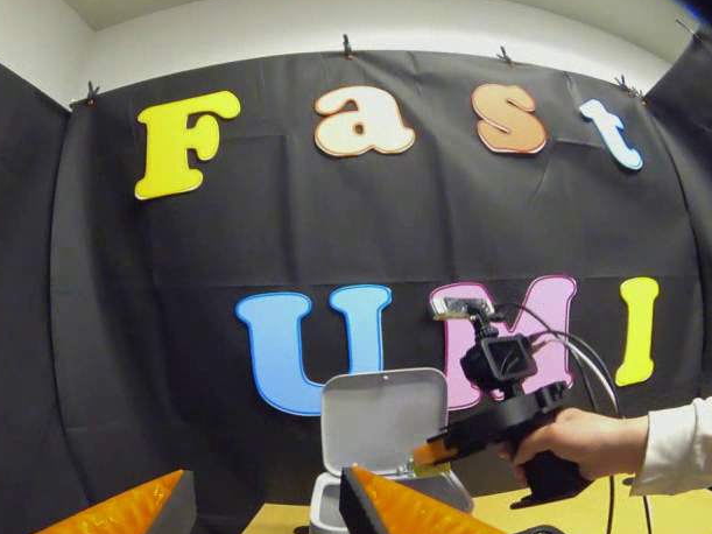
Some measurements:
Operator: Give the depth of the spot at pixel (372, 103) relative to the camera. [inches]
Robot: 34.6 in
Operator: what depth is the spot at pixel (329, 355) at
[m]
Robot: 0.747 m
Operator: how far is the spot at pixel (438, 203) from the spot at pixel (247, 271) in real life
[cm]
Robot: 45.9 cm
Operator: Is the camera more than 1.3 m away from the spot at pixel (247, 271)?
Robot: no
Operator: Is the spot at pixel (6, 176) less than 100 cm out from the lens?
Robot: yes
